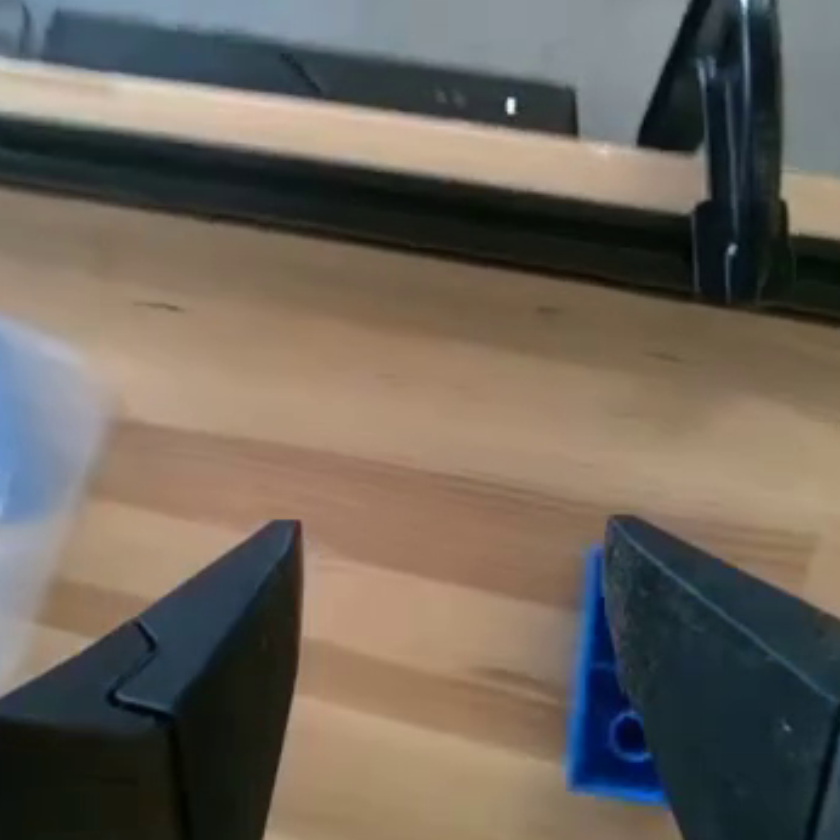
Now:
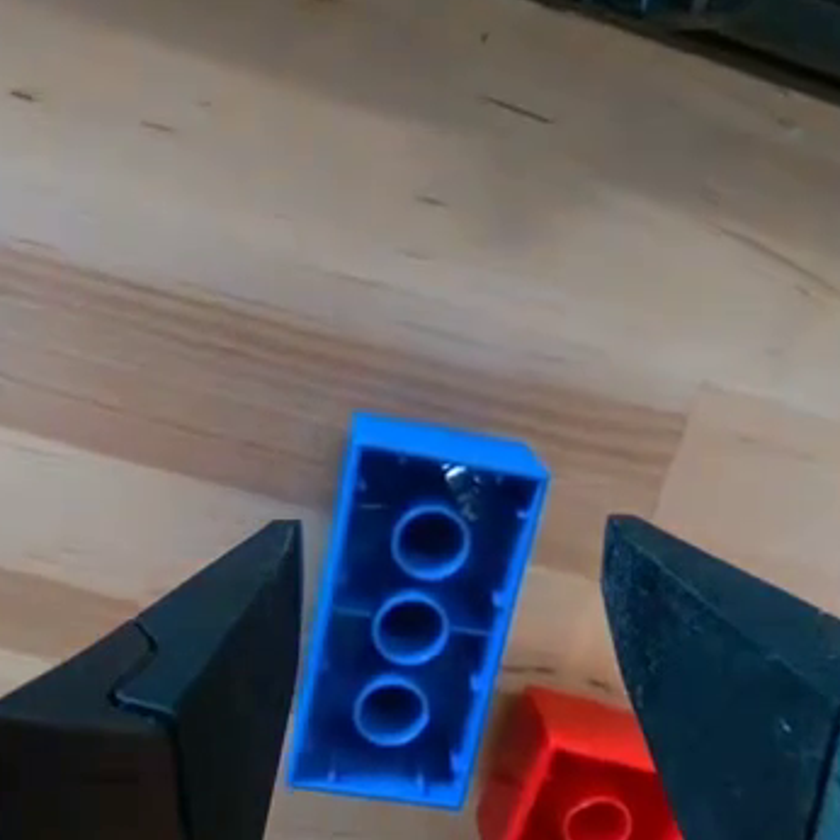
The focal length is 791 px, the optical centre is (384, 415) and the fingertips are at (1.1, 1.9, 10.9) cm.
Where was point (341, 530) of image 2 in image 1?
[587, 618]
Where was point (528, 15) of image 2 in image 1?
[668, 307]
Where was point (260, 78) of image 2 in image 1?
[517, 356]
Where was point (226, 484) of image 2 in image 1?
[513, 596]
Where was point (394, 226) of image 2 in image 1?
[600, 431]
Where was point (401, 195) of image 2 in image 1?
[603, 413]
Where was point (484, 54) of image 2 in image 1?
[645, 330]
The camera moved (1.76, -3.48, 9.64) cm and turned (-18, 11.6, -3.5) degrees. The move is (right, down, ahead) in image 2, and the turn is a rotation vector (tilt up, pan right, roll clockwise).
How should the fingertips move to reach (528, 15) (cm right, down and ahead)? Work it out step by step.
In image 1: (668, 307)
Lens distortion: too large to triangulate
Depth ≈ 13.7 cm
Right of the camera = (x − centre x) × depth ÷ focal length = (528 − 384) × 13.7 ÷ 791 = 2.5 cm
Down from the camera = (y − centre y) × depth ÷ focal length = (15 − 415) × 13.7 ÷ 791 = -6.9 cm
Offset = (right, down, depth) − fingertips = (2.5, -6.9, 13.7) − (1.1, 1.9, 10.9) = (1.4, -8.8, 2.8) cm
Between the fingers? no
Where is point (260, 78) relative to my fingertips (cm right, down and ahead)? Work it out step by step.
In image 1: (517, 356)
Lens distortion: small
With the camera's turn undone = (517, 356) rotated by (18, -11.6, 3.5) degrees = (370, 97)
Shift in x = 370 − 260 = 110 px
Pixels from centre = 370 − 384 = -14 px
Depth = (focal length × move right − pixels from centre × move ahead) ÷ shift = (791 × 1.76 − (-14) × 9.64) ÷ 110 = (1392.16 − (-134.96)) ÷ 110 = 1527.12 ÷ 110 = 13.9 cm
Right of the camera = (x − centre x) × depth ÷ focal length = (260 − 384) × 13.9 ÷ 791 = -2.2 cm
Down from the camera = (y − centre y) × depth ÷ focal length = (78 − 415) × 13.9 ÷ 791 = -5.9 cm
Offset = (right, down, depth) − fingertips = (-2.2, -5.9, 13.9) − (1.1, 1.9, 10.9) = (-3.3, -7.8, 3.0) cm
Between the fingers? no
